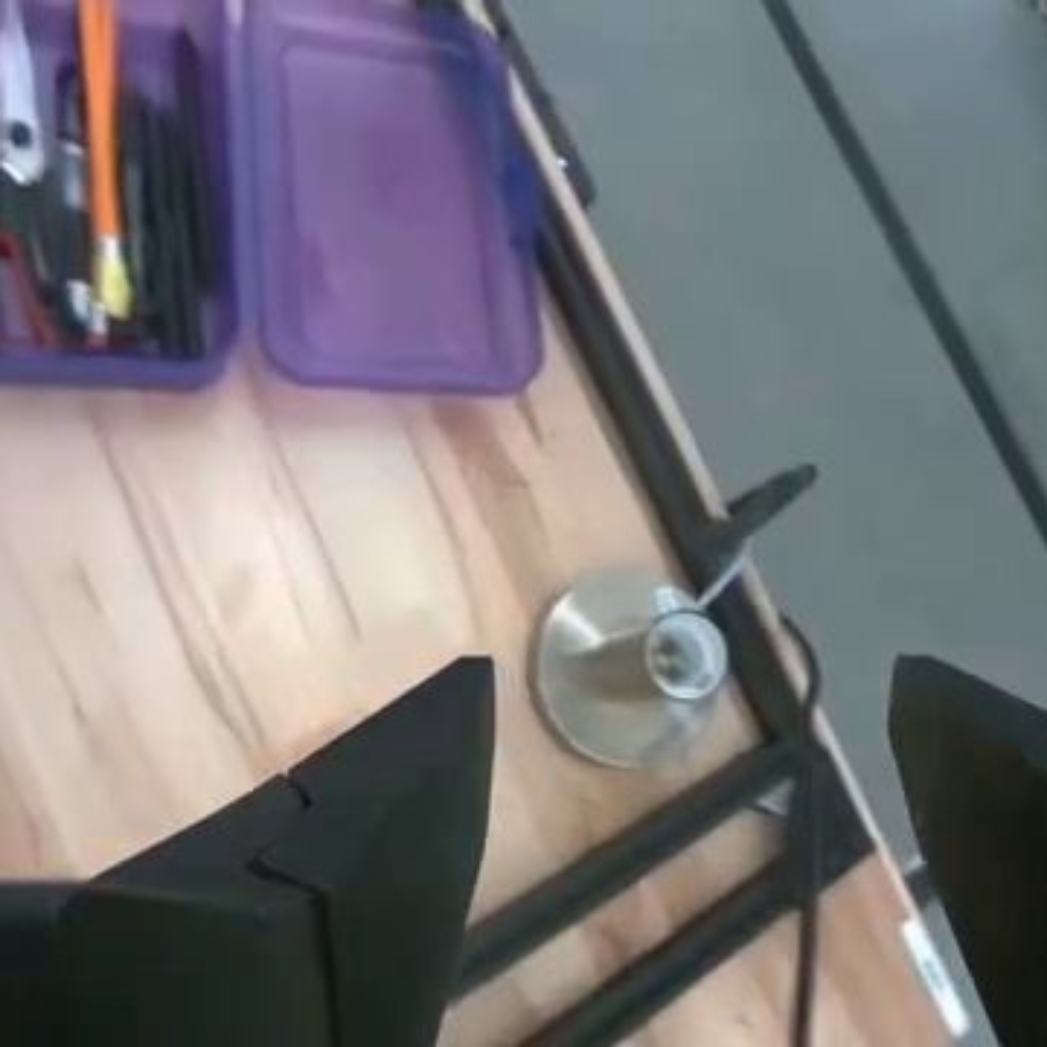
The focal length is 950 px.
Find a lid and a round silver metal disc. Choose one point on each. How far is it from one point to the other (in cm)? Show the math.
Lid: at (391, 199), depth ≈ 49.4 cm
Round silver metal disc: at (623, 725), depth ≈ 45.8 cm
Offset across the image ≈ 29.3 cm
Depth offset = 49.4 − 45.8 = 3.6 cm
Total distance = √(offset across the image² + depth offset²) = √(29.3² + 3.6²) = 29.5 cm
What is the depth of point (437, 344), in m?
0.479
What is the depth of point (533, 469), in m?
0.497
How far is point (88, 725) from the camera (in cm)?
37.8
